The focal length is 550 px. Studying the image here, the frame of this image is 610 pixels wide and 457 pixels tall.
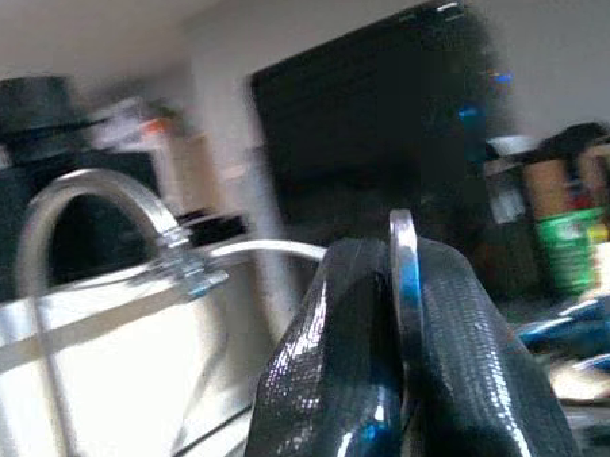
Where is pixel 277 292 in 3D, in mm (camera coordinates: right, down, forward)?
(-37, 89, 760)

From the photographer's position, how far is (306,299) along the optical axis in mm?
77

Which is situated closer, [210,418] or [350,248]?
[350,248]

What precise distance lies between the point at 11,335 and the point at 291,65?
0.437 meters

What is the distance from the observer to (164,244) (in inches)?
16.33

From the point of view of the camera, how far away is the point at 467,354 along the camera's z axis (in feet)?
0.202

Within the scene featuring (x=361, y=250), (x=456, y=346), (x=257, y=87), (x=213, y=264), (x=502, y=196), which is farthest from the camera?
(x=257, y=87)

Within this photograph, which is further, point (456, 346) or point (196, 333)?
point (196, 333)

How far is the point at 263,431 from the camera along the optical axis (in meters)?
0.063

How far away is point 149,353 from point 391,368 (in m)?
0.667

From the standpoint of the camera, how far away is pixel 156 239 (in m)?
0.417

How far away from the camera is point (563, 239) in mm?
761

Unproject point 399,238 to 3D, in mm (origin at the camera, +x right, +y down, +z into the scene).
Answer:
(13, 2, 76)

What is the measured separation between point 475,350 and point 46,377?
525mm

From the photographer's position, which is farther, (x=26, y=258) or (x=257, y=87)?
(x=257, y=87)

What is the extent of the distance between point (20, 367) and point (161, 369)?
18.1 centimetres

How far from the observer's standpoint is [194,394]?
0.729 metres

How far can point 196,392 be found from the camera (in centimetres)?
73.3

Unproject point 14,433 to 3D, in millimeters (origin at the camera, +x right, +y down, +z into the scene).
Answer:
(-273, 192, 538)

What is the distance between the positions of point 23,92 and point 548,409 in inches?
32.12

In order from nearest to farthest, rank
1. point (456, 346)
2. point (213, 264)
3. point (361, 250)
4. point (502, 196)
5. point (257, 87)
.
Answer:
point (456, 346), point (361, 250), point (213, 264), point (502, 196), point (257, 87)

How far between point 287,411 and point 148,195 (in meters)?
0.389

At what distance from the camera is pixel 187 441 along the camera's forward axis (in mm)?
692
